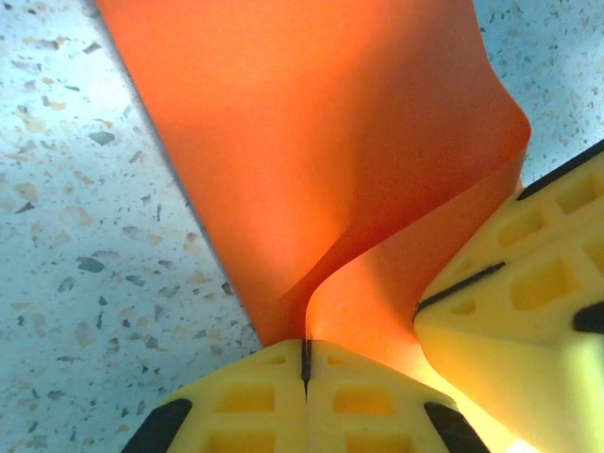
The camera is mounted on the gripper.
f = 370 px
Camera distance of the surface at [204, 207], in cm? About 8.3 cm.
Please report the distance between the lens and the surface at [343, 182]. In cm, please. About 9.5 cm.
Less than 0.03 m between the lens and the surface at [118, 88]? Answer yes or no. No.
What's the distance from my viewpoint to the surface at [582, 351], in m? About 0.047 m.
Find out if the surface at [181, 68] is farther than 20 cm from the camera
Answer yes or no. No.
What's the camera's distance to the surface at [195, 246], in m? About 0.084 m.
